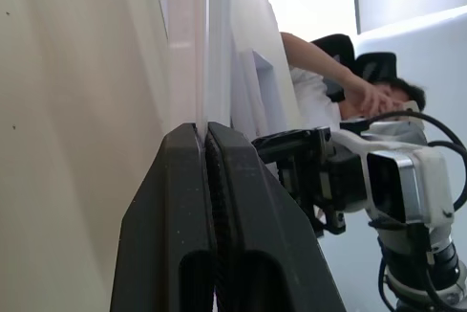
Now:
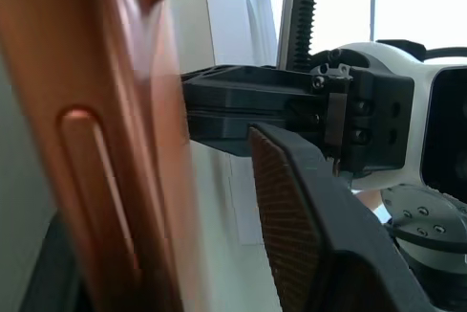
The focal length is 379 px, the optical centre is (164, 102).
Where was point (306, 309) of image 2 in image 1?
on the gripper
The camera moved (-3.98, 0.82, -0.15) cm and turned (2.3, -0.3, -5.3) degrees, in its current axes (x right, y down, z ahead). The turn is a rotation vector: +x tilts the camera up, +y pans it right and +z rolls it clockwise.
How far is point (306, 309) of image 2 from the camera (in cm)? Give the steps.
In image 1: it moves with the camera, so can't triangulate
Estimated depth ~ 6.0 cm
